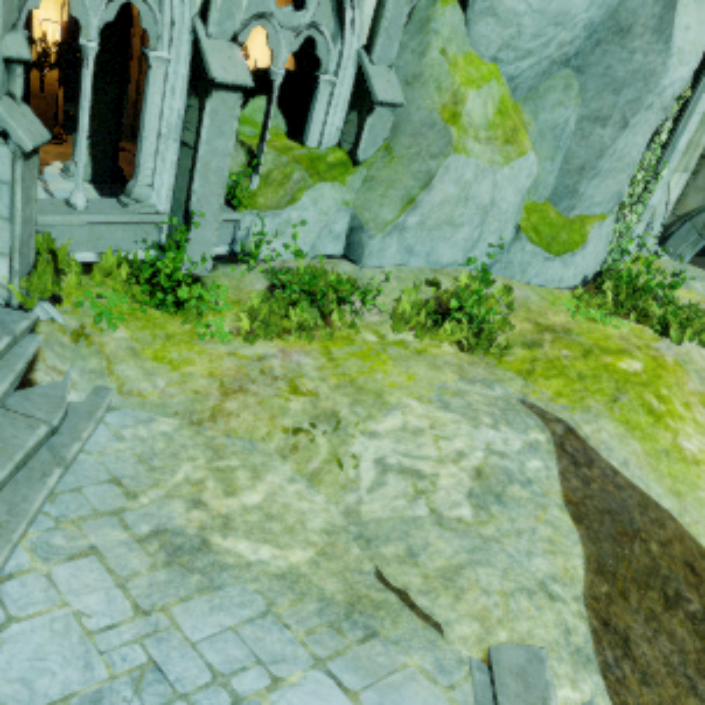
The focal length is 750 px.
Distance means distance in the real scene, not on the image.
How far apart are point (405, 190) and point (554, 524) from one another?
6523 mm

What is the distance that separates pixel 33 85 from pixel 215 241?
597 centimetres

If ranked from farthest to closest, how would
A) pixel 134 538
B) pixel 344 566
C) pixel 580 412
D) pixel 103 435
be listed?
pixel 580 412 → pixel 103 435 → pixel 344 566 → pixel 134 538

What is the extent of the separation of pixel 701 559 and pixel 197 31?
377 inches

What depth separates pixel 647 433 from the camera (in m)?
11.2

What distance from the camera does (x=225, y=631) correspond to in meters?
6.42

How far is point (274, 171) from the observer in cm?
1319

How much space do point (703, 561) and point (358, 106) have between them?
8.74 meters

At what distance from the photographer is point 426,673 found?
6.69 meters

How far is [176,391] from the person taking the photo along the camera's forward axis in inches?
379

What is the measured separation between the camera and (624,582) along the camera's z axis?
28.8ft

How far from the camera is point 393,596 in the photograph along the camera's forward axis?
7502 mm

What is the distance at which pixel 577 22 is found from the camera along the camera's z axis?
14.1 meters

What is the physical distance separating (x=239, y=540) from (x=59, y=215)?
5661 mm

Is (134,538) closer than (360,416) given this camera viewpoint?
Yes

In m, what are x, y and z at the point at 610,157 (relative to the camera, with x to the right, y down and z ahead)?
(4.48, -3.31, 14.63)

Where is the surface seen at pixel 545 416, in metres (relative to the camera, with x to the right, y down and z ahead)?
(2.53, 0.94, 10.39)

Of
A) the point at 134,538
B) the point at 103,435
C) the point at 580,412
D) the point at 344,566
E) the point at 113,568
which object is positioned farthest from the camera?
the point at 580,412

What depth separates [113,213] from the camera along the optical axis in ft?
36.5

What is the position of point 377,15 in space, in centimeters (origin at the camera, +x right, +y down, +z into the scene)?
(28, -515, 1279)

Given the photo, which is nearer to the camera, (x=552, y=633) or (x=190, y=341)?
(x=552, y=633)

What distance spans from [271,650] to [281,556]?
1273mm

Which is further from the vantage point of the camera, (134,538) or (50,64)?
(50,64)
